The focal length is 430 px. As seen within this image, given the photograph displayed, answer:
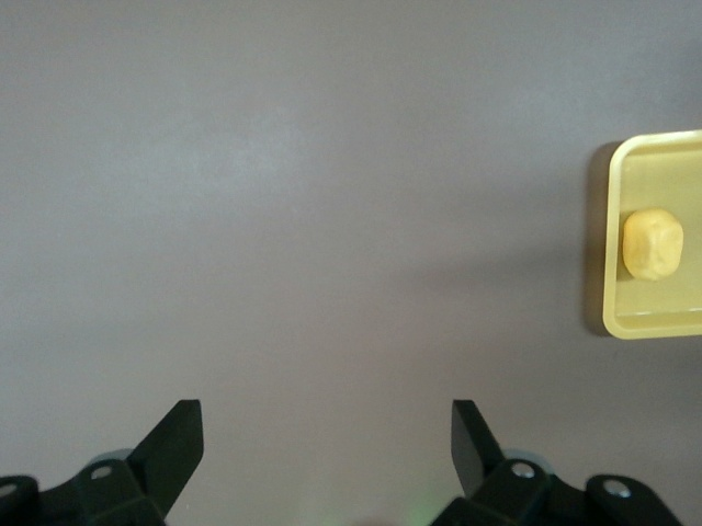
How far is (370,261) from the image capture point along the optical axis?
57.8 centimetres

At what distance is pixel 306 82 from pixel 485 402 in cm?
50.0

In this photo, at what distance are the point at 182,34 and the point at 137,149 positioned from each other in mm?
159

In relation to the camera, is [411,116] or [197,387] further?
[197,387]

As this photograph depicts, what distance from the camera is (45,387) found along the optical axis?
64.6cm

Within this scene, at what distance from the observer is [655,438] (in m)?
0.60

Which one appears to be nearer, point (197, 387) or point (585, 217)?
point (585, 217)

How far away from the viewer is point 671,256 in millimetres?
523

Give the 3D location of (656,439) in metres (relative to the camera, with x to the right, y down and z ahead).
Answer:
(0.432, 0.247, 0.602)

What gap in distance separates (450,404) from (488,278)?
7.55 inches

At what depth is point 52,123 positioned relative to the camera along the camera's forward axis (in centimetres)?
56.5

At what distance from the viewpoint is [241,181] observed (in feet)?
1.86

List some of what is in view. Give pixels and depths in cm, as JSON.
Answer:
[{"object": "tray", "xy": [614, 219], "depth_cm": 53.1}, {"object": "potato", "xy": [652, 243], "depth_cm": 52.0}]

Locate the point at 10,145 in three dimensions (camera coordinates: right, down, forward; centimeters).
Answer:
(-46.8, -16.7, 57.4)

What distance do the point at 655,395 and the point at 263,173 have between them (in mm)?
621

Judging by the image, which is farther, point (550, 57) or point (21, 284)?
point (21, 284)

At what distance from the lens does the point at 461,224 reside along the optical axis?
0.56 meters

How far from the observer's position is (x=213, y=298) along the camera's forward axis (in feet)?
1.97
